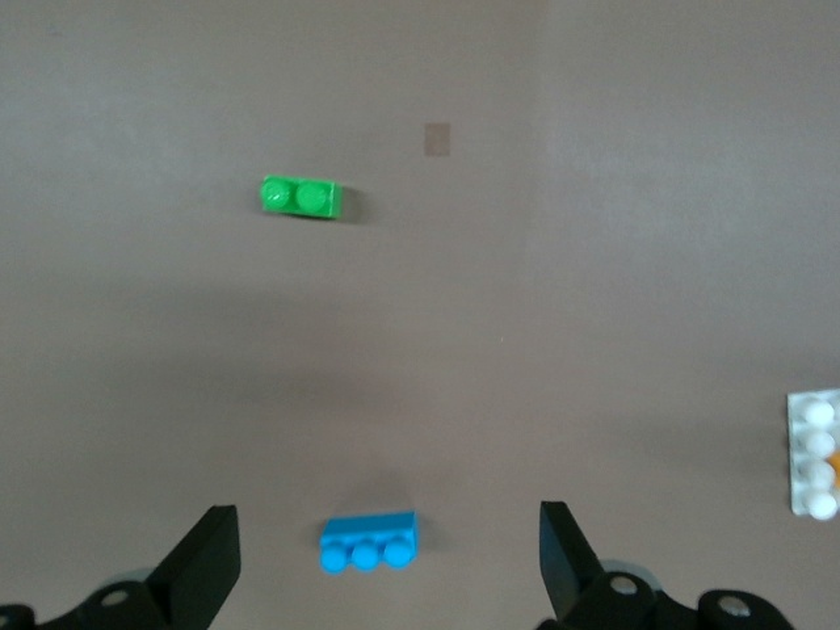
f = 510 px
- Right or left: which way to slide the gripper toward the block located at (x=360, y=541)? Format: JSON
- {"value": "left"}
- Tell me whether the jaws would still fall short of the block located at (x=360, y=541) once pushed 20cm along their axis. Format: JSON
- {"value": true}
